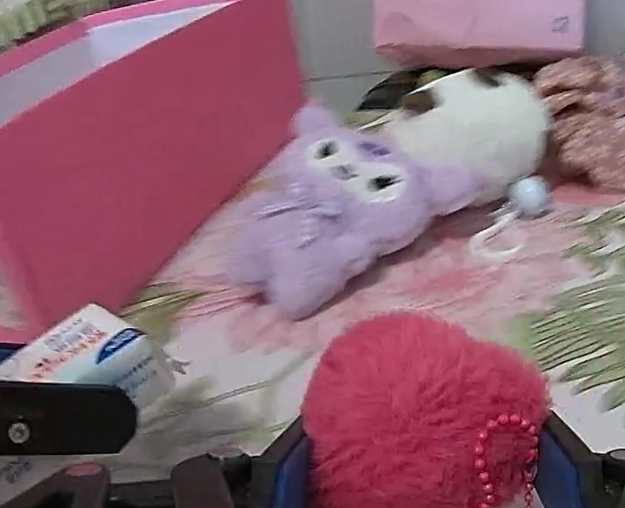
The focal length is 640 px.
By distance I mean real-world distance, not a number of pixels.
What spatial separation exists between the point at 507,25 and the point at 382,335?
0.841 m

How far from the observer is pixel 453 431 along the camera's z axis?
12.0 cm

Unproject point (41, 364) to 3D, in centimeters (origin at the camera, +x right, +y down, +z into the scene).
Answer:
(-8.2, 3.1, 18.0)

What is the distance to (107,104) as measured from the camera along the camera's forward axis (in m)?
0.289

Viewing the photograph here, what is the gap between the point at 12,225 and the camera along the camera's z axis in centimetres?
24.5

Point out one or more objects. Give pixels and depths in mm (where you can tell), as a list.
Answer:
- fluffy red pompom [418,432]: 120 mm
- box [65,187]: 270 mm
- pink bead chain [501,501]

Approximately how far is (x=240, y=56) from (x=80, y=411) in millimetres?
289

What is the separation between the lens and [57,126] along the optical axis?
26.1 cm

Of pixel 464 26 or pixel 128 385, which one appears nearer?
pixel 128 385

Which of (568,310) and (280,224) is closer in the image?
(568,310)

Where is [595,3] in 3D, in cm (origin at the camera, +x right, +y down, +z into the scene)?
(44.8, -42.0, 93.1)

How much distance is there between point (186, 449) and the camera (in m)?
0.221

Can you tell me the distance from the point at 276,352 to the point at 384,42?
779 millimetres

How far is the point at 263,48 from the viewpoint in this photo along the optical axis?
419 millimetres

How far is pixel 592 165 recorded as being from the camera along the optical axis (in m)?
0.308

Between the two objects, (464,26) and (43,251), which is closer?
(43,251)

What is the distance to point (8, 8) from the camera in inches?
38.29

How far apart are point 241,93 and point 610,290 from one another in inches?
10.04
